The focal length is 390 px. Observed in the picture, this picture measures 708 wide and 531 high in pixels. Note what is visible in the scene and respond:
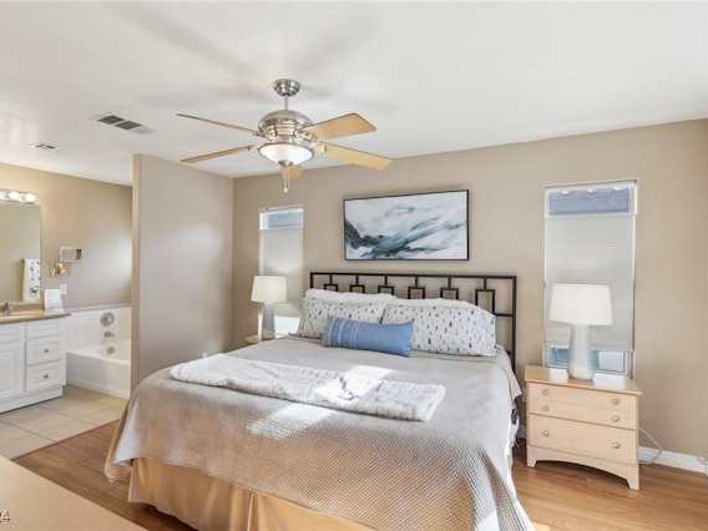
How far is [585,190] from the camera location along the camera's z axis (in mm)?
3218

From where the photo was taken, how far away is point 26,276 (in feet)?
13.6

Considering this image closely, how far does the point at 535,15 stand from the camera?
1.68 metres

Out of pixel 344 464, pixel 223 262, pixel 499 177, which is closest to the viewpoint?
pixel 344 464

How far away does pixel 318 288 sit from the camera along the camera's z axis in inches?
166

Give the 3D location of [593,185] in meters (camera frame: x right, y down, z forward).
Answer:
(1.89, -0.63, 3.18)

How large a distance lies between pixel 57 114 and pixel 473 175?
3.25 m

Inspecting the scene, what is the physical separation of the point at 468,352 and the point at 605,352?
1.11 m

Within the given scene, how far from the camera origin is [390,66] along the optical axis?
6.83 ft

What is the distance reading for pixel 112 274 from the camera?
4.97m

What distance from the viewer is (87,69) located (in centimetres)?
205

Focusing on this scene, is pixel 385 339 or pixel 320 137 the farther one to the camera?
pixel 385 339

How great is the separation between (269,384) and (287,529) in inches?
25.9

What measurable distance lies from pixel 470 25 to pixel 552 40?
0.44 m

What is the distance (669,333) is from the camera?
294 cm

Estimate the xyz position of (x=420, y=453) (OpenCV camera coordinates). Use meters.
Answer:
(0.26, 0.74, 1.57)

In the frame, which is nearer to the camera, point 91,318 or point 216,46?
point 216,46

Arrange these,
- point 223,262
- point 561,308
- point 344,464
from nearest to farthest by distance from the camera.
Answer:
point 344,464 → point 561,308 → point 223,262

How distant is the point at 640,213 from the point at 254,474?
3.17m

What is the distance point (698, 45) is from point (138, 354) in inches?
174

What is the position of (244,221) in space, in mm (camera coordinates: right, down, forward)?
(-1319, -531, 4687)

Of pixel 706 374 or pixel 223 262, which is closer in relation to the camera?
pixel 706 374

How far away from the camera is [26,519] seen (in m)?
0.72
